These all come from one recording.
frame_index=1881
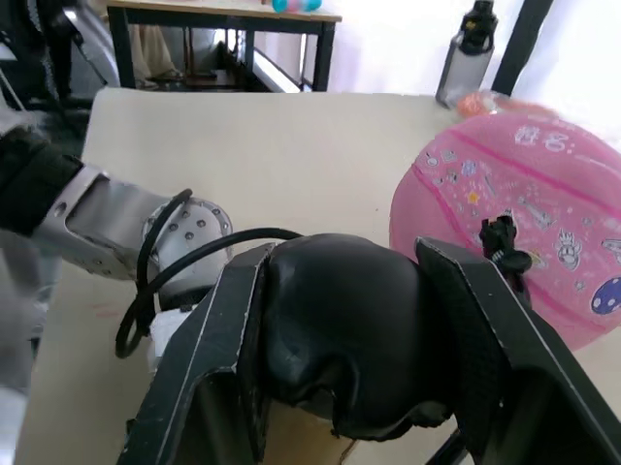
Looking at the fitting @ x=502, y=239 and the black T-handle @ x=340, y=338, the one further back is the fitting.
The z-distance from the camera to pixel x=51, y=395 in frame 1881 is 23.1 cm.
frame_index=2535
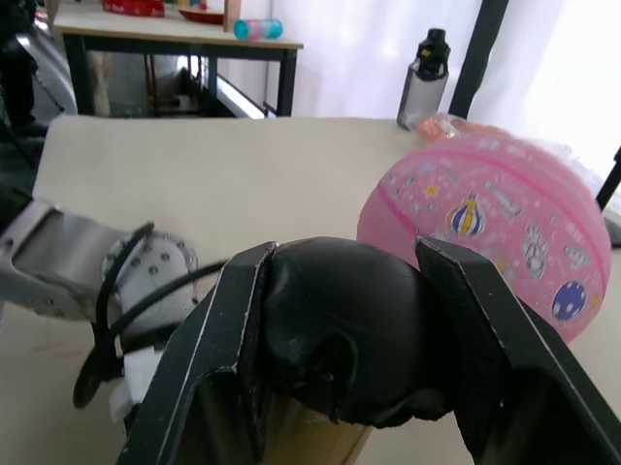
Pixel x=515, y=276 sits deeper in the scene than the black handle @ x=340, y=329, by 14.0 cm.
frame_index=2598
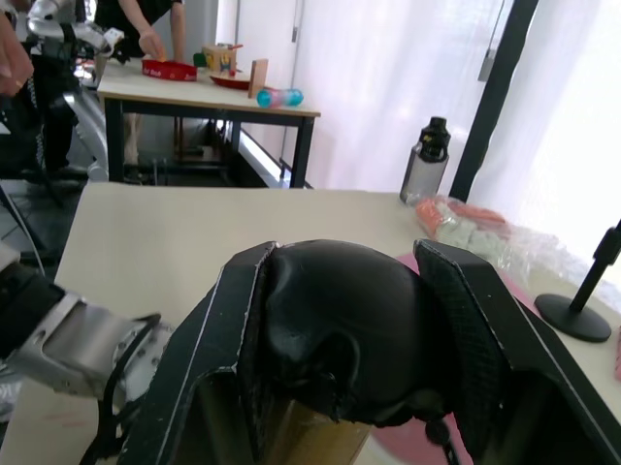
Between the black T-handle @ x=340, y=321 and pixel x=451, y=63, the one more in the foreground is the black T-handle @ x=340, y=321.
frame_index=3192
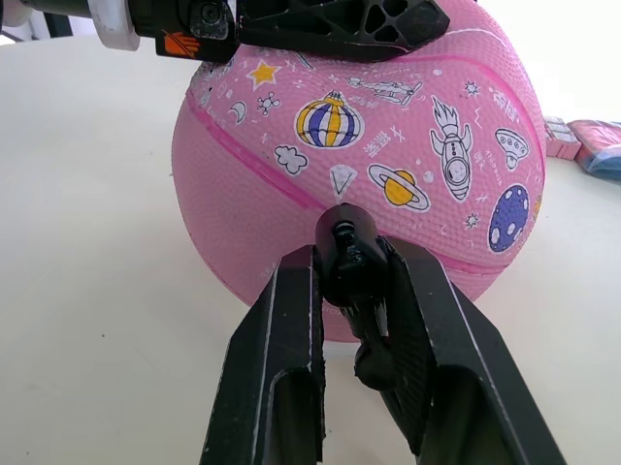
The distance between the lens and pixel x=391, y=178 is 11.3 cm.
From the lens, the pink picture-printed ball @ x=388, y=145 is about 11.5 cm away.
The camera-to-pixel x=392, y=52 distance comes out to 12.6 cm.
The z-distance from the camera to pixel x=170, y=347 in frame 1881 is 6.1 cm.
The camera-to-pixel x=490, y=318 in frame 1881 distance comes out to 6.1 cm.
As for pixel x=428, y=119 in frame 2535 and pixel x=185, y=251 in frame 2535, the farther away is pixel x=428, y=119 in frame 2535.
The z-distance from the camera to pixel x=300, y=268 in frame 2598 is 7.5 cm.
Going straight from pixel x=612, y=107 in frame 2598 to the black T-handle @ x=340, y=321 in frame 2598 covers 91.5 cm.
